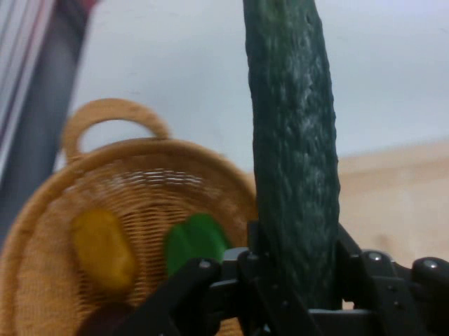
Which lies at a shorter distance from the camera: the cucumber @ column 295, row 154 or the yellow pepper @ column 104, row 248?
the cucumber
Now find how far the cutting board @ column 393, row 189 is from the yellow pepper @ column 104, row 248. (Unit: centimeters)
30.2 centimeters
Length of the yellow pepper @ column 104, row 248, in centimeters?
8.6 centimeters
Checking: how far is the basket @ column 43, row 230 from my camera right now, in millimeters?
425 millimeters
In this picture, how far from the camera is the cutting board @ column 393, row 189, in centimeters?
45.6 centimeters
